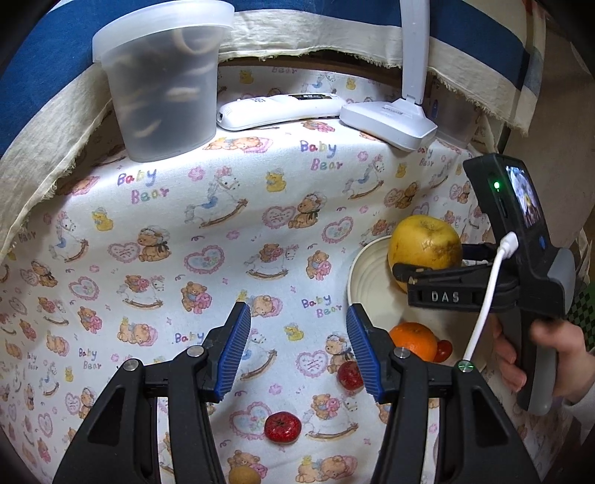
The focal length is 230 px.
Roughly how much farther back than the translucent lidded tub at [164, 82] is the bowl at [368, 283] in mm? Reply in plain English. -> Looks like 144 mm.
Roughly how much farther back than the orange at [413, 341] is the point at [356, 64] in mm? Reply in plain English. -> Looks like 62 mm.
Roughly how much farther back than the Baby Bear print cloth at [186, 242] is the apple at [424, 250] in mm? Reply in plain English. -> Looks like 29 mm.
Roughly how much farther back than the point at [229, 348] is the point at [255, 165] in mm? Reply in plain English. -> Looks like 65 mm.
Roughly how much farther back than the point at [260, 188] is the point at [452, 260] in mm? Reply in plain English. -> Looks like 25 mm.
Is the white remote at [275, 110] less than 100 mm out from the lens? (yes/no) -> no
